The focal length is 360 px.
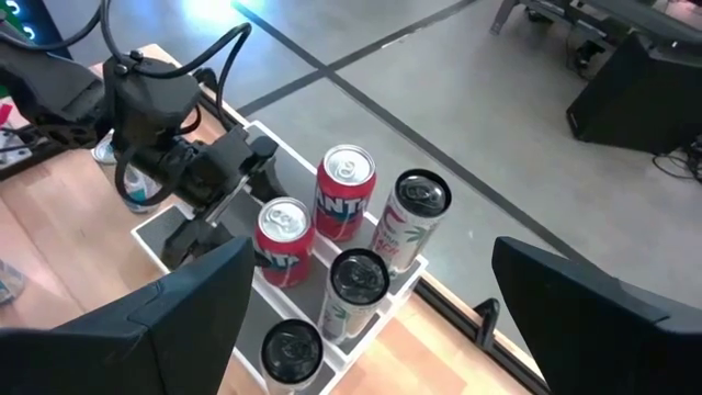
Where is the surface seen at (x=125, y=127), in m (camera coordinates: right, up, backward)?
(-0.207, 0.063, -0.328)

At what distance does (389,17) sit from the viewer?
262.7 cm

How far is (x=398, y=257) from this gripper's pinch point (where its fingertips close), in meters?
0.28

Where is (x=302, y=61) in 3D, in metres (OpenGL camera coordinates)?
(-0.292, 0.820, -2.193)

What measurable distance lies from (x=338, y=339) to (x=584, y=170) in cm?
211.1

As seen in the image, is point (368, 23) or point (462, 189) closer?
point (462, 189)

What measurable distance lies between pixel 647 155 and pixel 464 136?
46.53 inches

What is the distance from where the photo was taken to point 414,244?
359 mm

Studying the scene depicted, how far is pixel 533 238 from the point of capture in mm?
1697

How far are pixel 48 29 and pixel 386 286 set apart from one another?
2.08 m

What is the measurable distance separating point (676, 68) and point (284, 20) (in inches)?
87.30

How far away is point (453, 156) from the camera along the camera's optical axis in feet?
6.30

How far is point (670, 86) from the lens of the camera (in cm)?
179.4

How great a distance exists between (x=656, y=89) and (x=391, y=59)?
1443 millimetres

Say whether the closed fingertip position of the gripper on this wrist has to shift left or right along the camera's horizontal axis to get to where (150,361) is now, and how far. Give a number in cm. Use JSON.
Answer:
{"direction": "left", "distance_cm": 4.4}

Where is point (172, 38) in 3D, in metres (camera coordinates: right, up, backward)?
(-1.073, 0.950, -2.152)

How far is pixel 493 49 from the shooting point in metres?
2.57

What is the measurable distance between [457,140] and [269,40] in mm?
1337

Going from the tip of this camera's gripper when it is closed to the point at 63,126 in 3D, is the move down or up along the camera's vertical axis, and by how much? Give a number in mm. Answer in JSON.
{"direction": "up", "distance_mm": 83}

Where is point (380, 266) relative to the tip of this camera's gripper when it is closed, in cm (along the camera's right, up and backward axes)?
(1.7, -4.6, -21.7)

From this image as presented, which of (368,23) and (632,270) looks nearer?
(632,270)

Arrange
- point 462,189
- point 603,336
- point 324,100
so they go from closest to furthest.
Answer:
point 603,336
point 462,189
point 324,100

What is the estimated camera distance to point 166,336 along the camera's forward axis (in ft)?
0.21

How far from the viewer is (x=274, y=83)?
2044 millimetres

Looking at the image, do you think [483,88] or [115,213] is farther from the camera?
[483,88]

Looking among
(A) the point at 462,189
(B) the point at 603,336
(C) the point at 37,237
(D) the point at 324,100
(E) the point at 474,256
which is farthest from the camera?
(D) the point at 324,100

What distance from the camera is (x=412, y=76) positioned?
2.26 meters
